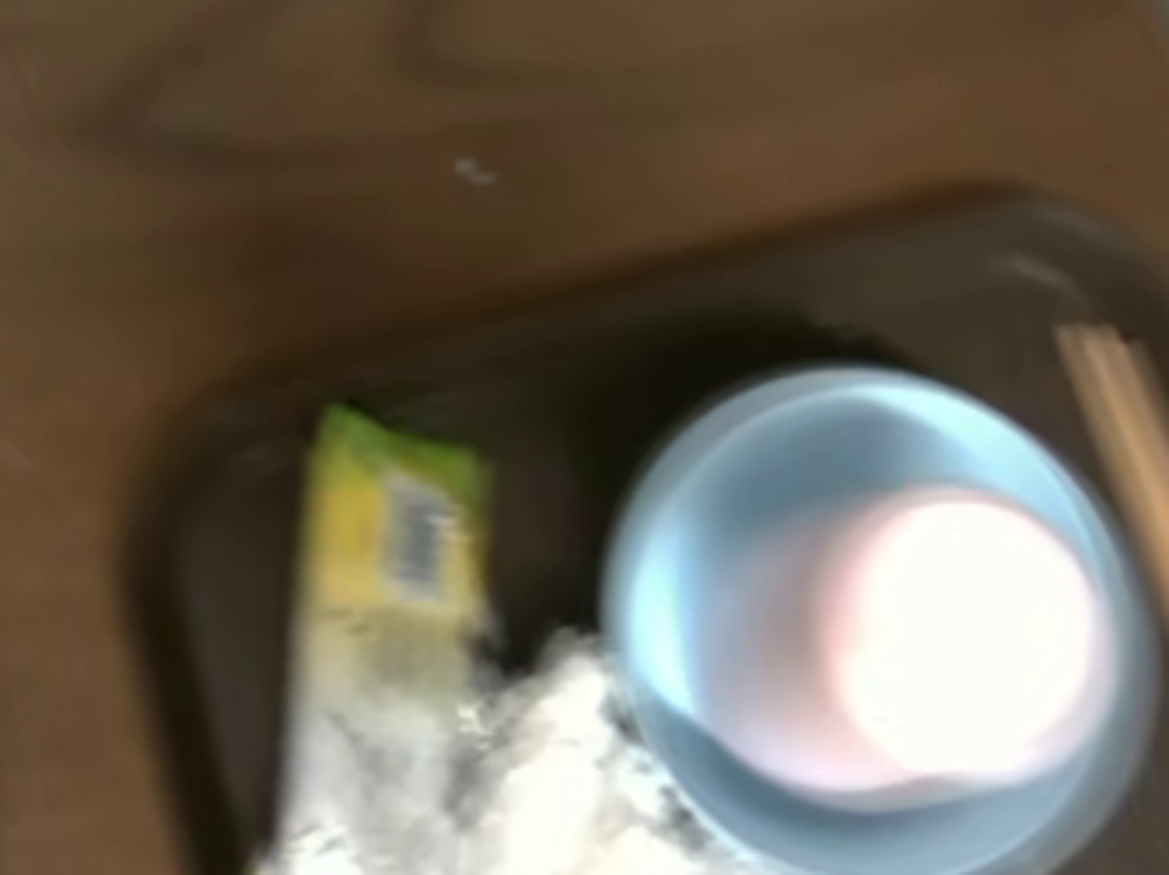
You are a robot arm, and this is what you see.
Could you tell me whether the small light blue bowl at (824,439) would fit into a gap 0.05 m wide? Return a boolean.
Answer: False
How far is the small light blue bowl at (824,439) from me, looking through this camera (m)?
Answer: 0.272
